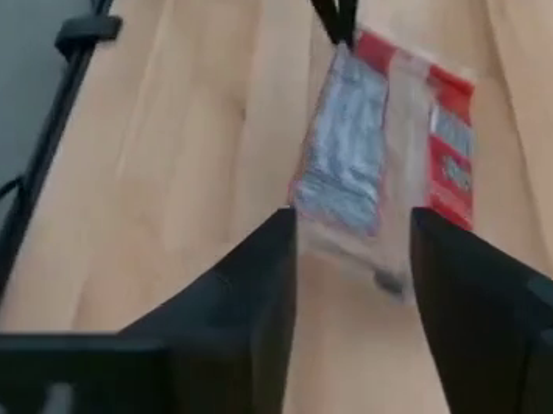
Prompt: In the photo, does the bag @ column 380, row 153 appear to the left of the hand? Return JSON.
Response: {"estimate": false}

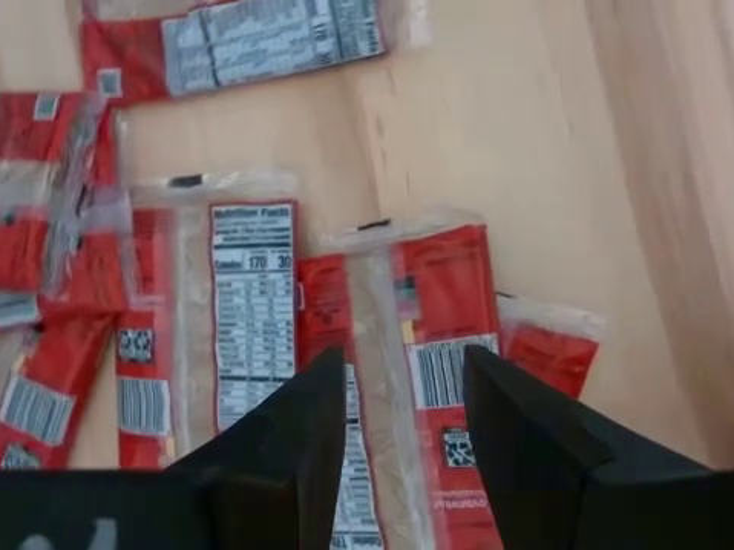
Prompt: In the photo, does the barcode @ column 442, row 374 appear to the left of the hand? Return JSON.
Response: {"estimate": false}

